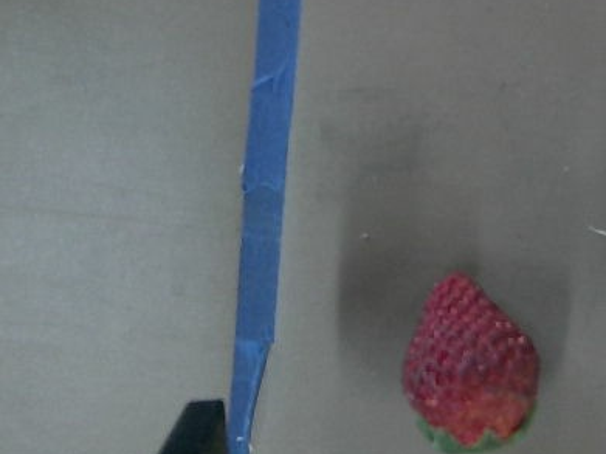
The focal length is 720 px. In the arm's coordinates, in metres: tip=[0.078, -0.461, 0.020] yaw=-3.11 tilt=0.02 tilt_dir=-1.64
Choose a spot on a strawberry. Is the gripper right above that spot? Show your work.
Strawberry: pixel (471, 364)
Where the gripper would land: (441, 413)
Gap right in the image ≈ 0.006 m
Gap up in the image ≈ 0.012 m
Image right, in the arm's axes = (cos(yaw), sin(yaw)) = (cos(-3.11), sin(-3.11)) = (-1.000, -0.032)
Image up, in the arm's axes = (-sin(yaw), cos(yaw)) = (0.032, -1.000)
Move = gap right × image right + gap up × image up = 0.006 × (-1.000, -0.032) + 0.012 × (0.032, -1.000) = (-0.006, -0.012) m
Target = tip + move = (0.078, -0.461) + (-0.006, -0.012) = (0.072, -0.473) m
Length of the move = √((-0.006)² + (-0.012)²) = 0.013 m
Lined up (within 0.02 m)? 0.013 < 0.02, so yes
